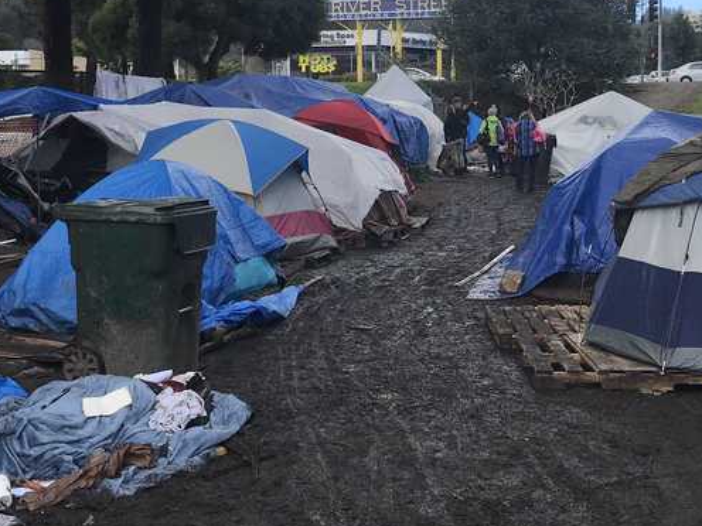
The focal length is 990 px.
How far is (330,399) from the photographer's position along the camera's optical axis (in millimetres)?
7170

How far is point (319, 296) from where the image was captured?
11.1 meters

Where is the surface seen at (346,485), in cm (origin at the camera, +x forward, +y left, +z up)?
(549, 2, -121)

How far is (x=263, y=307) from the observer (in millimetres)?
9584

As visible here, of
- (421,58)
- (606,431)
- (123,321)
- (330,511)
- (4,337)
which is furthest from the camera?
(421,58)

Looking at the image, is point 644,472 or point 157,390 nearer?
point 644,472

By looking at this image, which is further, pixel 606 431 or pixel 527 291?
pixel 527 291

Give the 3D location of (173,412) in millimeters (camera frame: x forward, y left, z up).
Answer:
(6274, 1080, -913)

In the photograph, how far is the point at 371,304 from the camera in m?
10.6

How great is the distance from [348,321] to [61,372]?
114 inches

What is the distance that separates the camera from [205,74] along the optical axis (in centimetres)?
3876

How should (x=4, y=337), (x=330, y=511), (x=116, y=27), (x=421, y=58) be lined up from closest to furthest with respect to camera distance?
(x=330, y=511) → (x=4, y=337) → (x=116, y=27) → (x=421, y=58)

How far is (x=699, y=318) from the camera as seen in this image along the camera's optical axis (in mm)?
7247

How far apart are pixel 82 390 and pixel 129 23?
34.0 meters

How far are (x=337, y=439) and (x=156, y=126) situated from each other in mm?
9809

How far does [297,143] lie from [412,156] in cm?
1257

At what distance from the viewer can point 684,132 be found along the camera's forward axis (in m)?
11.5

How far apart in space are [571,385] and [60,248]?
16.4 ft

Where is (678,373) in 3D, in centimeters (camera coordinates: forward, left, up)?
(718, -242, -82)

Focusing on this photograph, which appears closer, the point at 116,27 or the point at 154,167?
the point at 154,167

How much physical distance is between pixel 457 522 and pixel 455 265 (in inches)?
323

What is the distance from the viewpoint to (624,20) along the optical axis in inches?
1534

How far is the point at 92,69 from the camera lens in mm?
28558
